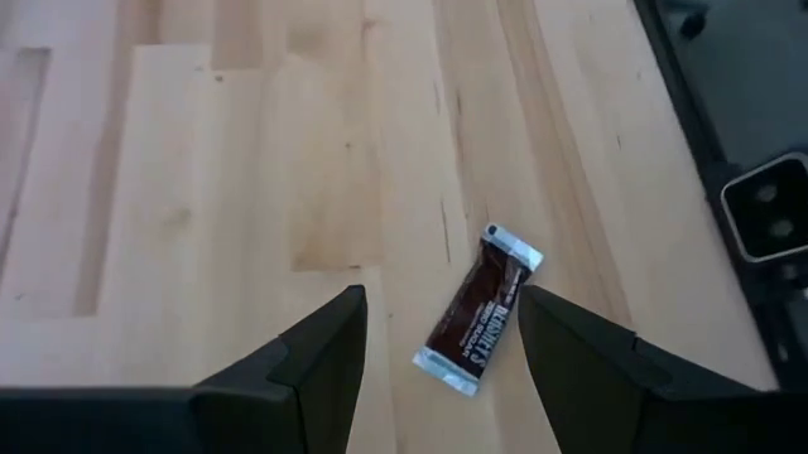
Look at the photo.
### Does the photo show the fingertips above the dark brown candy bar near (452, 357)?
Yes.

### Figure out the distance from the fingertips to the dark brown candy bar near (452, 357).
Approximately 8.3 centimeters.

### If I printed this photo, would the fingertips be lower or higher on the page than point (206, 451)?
Higher.

